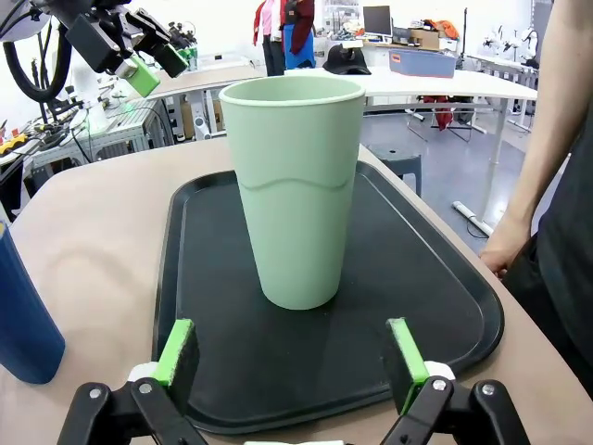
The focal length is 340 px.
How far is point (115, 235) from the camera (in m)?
0.36
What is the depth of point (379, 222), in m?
0.35
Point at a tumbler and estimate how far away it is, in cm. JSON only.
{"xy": [297, 189], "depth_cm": 18.8}
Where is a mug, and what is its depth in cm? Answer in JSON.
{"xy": [23, 314], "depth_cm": 17.2}
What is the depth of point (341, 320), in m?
0.24
